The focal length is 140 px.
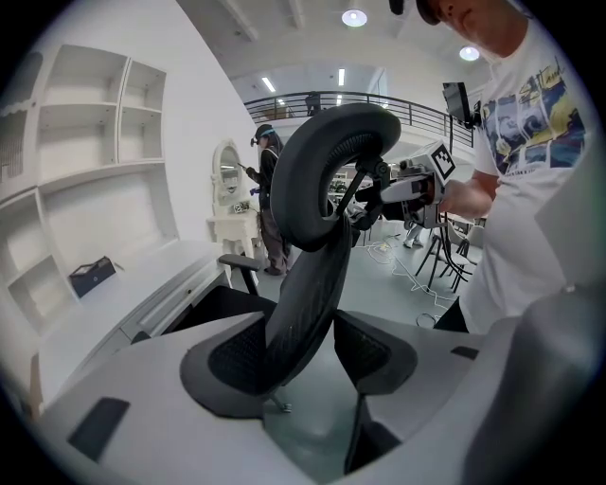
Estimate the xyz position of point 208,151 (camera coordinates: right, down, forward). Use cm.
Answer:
(-92.7, -91.4, 114.3)

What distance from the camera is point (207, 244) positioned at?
0.72 metres

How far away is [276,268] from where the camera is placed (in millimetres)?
1634

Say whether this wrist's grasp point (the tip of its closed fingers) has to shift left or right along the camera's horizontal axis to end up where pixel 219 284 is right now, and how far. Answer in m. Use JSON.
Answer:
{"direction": "left", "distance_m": 0.525}

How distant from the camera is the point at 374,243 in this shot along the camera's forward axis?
2.47 m

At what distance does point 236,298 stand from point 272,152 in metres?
1.15

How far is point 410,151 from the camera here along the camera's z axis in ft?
11.39

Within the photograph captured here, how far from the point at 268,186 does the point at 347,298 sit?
52.57 inches

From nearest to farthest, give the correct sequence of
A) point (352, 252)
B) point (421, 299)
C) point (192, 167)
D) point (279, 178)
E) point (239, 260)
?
point (279, 178), point (239, 260), point (192, 167), point (421, 299), point (352, 252)

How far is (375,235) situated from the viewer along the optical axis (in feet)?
9.32

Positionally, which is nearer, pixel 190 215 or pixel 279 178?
pixel 279 178

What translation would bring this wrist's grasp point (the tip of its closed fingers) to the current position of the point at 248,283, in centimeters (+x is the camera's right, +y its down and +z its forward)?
(-32.0, 19.5, 69.0)

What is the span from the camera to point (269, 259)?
1630 millimetres

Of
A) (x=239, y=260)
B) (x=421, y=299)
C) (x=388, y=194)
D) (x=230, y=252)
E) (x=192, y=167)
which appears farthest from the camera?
(x=230, y=252)

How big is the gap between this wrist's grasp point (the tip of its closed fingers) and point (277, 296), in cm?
137.5

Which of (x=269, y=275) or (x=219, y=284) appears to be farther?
(x=269, y=275)

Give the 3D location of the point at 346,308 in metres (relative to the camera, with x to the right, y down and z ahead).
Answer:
(0.425, 0.630, 1.247)

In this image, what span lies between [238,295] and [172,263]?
1.294 ft

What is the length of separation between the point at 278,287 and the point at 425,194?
1.49 metres

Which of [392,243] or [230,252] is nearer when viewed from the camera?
[230,252]

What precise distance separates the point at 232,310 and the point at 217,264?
0.851 feet

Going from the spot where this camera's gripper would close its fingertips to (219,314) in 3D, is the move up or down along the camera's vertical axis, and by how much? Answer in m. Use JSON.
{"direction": "down", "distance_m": 0.330}

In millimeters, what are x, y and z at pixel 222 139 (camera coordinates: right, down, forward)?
(-891, -1154, 1284)

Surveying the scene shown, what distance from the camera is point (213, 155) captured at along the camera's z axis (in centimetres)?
122.0

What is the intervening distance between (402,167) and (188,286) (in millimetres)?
818

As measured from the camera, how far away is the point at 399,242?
8.173 ft

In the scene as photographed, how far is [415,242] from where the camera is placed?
230.8 cm
